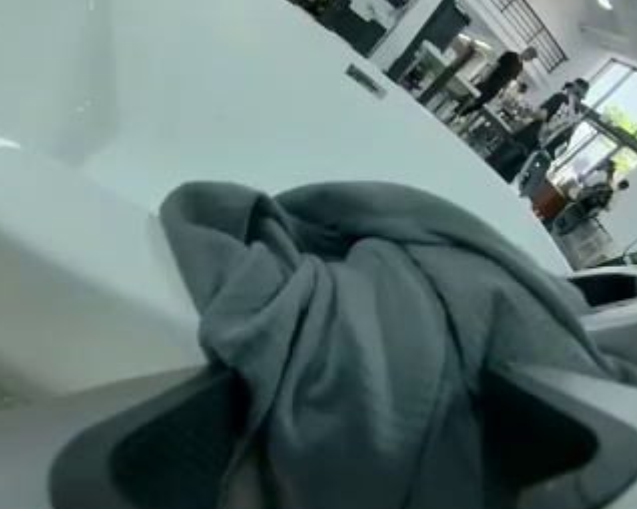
Find the distance between pixel [169, 119] and the camera. (in millimeters) Tell me briefly.
=> Pixel [169, 119] has a depth from the camera of 648 millimeters.
What is the true 3D distance from pixel [301, 93] to pixel [201, 159] in millimeters? Use a full sentence.
=> The vector from pixel [301, 93] to pixel [201, 159] has a length of 296 millimeters.
how far away is pixel [377, 81] from the camera in this shot
(in millimeters) Tell me briefly.
=> The distance from the camera to pixel [377, 81] is 612 millimeters.
From where the camera stands, is pixel [349, 15] or pixel [279, 119] closer? Use a full sentence.
=> From the camera's viewpoint, the closer of pixel [349, 15] and pixel [279, 119] is pixel [279, 119].
I need to know: is pixel [201, 159] over 1600 millimeters from the camera?
=> No.
Work out how far pixel [577, 237] is from the camera's viewpoint. (in millimeters) Tell me briefly.
=> The scene depth at pixel [577, 237] is 4156 millimeters.
Camera-to-pixel [301, 93] range in millimeters? Tell me briefly.
=> Pixel [301, 93] has a depth from the camera of 632 millimeters.
